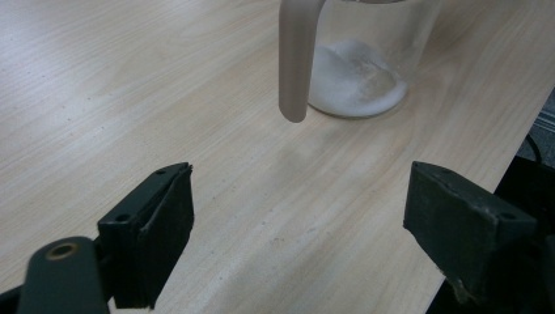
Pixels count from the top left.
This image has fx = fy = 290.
[request] What distance separates the point at x=350, y=130 from the camera? Round it. Say it as you would aloud.
[reply] eighteen centimetres
[request] What's the depth to the point at x=223, y=200? Round it. Say it as you would aloud.
[reply] fifteen centimetres
[request] How far away from the viewer does the point at x=149, y=118 sit? Round it. Say it as you would aloud.
[reply] nineteen centimetres
[request] Check whether the distance from the camera to the point at x=258, y=213 exceeds 20 centimetres. (Y/N)
[reply] N
[request] Give me the range from the camera to the point at x=38, y=121. Round it. Say it as you would aloud.
[reply] nineteen centimetres
[request] How far do you reckon the point at x=39, y=237 is from the point at x=258, y=213? Round it. Say it as you would aloud.
[reply] eleven centimetres
[request] What distance separates the point at x=320, y=156 from the point at x=38, y=121? Round it. Say it as you would aloud.
[reply] nineteen centimetres
